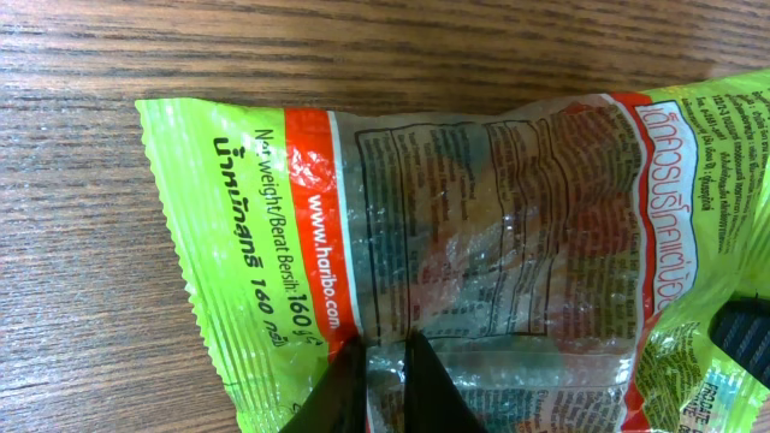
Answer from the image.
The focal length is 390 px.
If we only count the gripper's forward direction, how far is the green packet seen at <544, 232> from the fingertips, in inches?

0.2 inches

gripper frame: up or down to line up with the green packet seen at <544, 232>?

up

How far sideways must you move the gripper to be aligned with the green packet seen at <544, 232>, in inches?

right 1.4 inches

